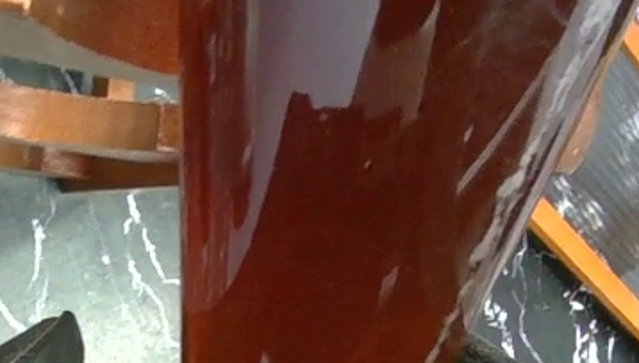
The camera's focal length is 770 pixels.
Point x=320, y=177 has a depth from the camera of 88mm.
Point x=356, y=224 has a depth from the camera of 90mm.
Point x=229, y=86 has a depth from the camera of 89mm.
Point x=534, y=256 has a depth from the camera of 563mm.
